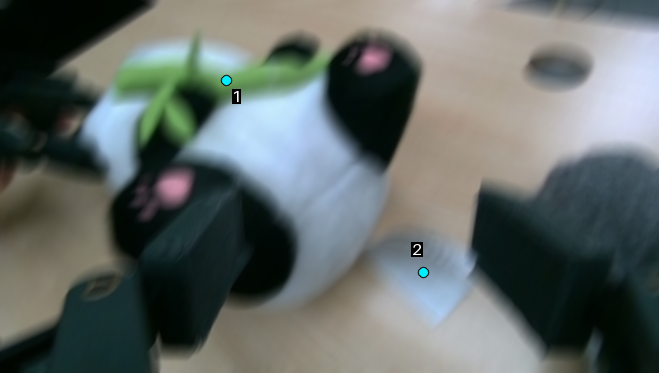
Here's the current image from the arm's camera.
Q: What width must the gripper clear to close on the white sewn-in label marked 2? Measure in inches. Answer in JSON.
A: {"value_in": 2.2}
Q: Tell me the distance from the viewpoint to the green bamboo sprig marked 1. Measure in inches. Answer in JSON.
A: {"value_in": 6.8}
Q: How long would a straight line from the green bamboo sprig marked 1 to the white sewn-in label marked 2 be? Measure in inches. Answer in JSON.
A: {"value_in": 6.4}
